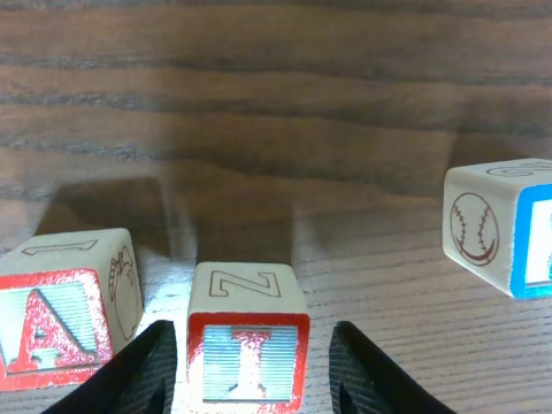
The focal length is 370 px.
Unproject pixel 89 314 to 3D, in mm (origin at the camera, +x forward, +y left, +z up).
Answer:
(83, 43, -25)

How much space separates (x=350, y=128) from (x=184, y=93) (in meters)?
0.05

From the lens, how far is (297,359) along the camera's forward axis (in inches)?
3.66

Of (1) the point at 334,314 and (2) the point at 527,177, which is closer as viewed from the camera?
(2) the point at 527,177

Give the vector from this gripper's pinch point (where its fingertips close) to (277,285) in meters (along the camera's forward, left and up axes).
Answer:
(0.008, -0.008, 0.012)

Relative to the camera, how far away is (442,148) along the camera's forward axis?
117 millimetres

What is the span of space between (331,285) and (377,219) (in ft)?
0.09

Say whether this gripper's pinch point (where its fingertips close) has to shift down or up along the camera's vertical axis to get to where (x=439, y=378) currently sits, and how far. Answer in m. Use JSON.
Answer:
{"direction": "down", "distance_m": 0.029}

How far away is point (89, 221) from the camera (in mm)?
107

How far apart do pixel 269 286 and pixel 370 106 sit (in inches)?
2.34

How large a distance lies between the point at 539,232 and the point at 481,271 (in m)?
0.02

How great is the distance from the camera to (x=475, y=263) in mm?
108

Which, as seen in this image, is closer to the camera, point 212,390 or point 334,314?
point 212,390

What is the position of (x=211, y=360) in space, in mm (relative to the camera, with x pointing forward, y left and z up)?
(89, 16, -37)

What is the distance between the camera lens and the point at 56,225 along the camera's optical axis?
4.18 inches

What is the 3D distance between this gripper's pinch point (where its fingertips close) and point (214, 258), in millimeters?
30

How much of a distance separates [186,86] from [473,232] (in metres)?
0.09

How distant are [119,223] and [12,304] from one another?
3.6 cm

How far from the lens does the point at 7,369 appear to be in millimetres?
83

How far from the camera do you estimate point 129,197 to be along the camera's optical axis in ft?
0.35

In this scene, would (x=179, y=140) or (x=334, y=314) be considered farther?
(x=334, y=314)

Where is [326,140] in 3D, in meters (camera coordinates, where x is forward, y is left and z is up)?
(0.111, -0.014, 0.019)

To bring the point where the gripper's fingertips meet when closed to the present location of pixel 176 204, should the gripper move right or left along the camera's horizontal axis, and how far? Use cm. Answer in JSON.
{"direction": "left", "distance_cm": 2.2}

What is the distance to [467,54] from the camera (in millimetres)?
111

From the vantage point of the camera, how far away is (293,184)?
113 mm
